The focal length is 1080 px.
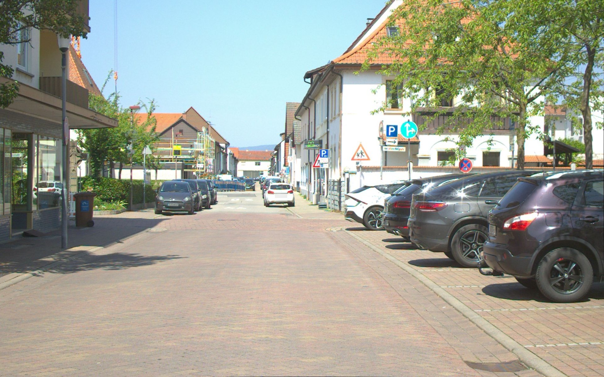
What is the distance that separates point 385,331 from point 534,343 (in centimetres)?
152

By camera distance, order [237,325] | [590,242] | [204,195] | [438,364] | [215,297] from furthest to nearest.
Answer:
[204,195], [215,297], [590,242], [237,325], [438,364]

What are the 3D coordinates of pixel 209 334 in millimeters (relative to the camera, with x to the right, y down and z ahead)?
(-887, 1449, 10506)

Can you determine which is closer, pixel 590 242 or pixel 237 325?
pixel 237 325

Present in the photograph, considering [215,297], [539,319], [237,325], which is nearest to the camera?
[237,325]

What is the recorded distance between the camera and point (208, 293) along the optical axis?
14.1 metres

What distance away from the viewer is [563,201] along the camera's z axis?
13.2 meters

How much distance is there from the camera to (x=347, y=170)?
2019 inches

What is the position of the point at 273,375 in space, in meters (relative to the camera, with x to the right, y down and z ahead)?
(-0.21, 1.46, 8.32)

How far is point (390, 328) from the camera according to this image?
37.1ft

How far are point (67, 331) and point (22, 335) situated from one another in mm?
459

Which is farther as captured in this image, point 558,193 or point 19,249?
point 19,249

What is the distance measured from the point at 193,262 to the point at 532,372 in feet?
35.7

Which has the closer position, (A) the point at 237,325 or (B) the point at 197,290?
(A) the point at 237,325

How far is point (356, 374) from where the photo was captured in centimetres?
859

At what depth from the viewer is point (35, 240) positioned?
25223mm

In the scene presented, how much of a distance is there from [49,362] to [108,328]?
2145 millimetres

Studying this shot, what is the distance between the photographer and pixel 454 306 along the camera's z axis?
43.8 feet

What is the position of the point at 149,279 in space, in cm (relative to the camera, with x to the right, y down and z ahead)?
(-226, 142, 1619)

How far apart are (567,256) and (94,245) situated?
43.8ft

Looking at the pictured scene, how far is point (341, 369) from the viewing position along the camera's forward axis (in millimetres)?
8840

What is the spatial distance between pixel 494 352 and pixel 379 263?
988cm

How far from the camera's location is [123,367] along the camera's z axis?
857 cm
